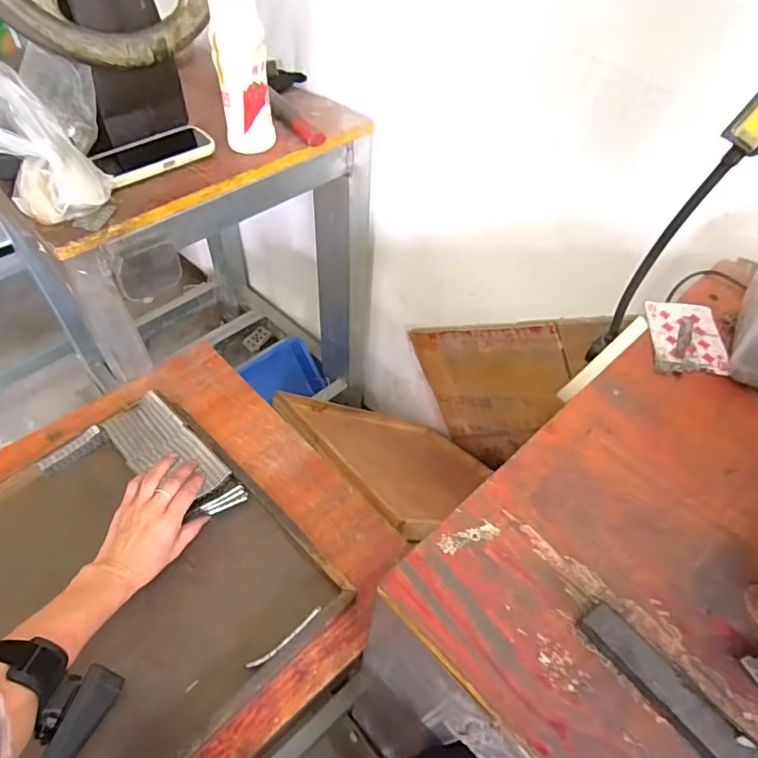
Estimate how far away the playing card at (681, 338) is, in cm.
42.1
